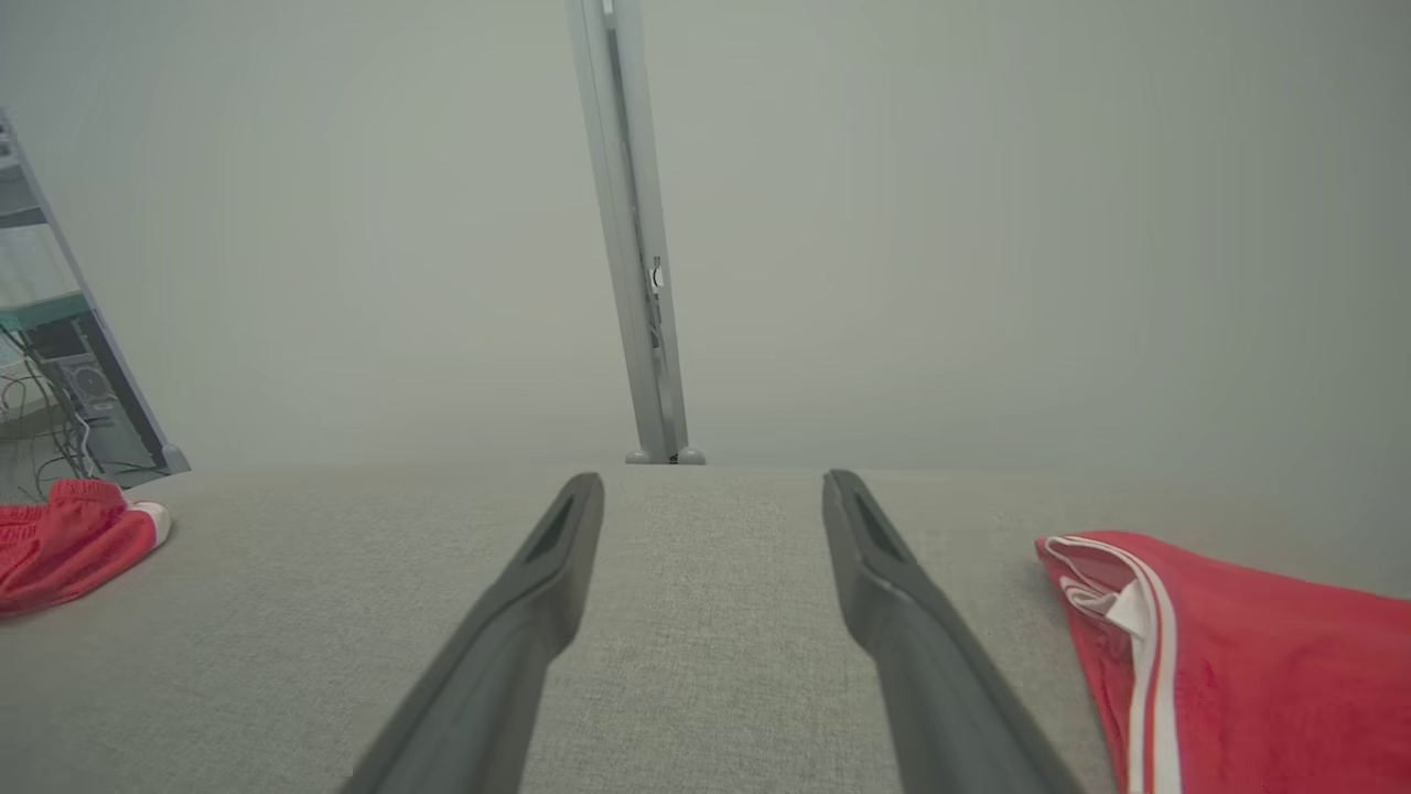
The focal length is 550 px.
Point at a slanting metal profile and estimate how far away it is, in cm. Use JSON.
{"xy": [629, 152], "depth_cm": 63.7}
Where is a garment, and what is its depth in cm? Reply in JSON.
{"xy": [1247, 663], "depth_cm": 18.9}
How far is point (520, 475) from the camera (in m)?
0.465
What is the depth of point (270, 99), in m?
0.684
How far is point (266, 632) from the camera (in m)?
0.296
